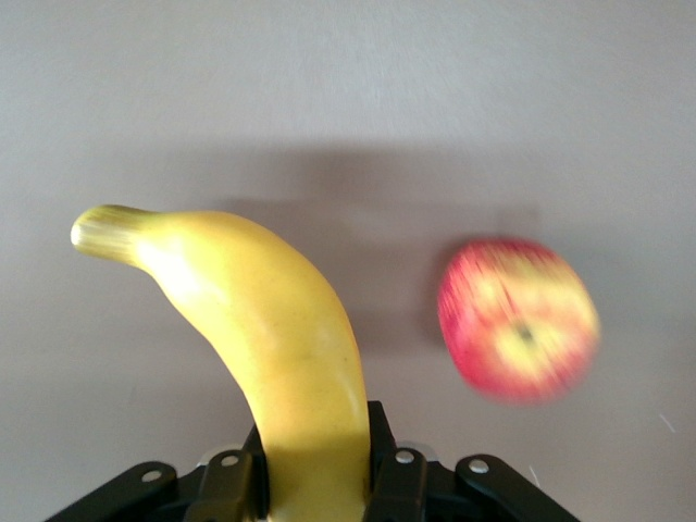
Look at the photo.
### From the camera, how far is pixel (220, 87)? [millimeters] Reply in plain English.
Pixel (220, 87) appears at a camera distance of 204 mm.

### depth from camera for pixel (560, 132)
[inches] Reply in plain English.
The camera sees pixel (560, 132) at a depth of 8.2 in.

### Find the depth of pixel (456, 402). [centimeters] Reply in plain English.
The depth of pixel (456, 402) is 25.8 cm.

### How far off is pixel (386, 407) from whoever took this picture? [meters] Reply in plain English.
The distance from the camera to pixel (386, 407) is 0.260 m.

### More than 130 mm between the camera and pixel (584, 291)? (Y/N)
Y

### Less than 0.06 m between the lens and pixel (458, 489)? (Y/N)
N

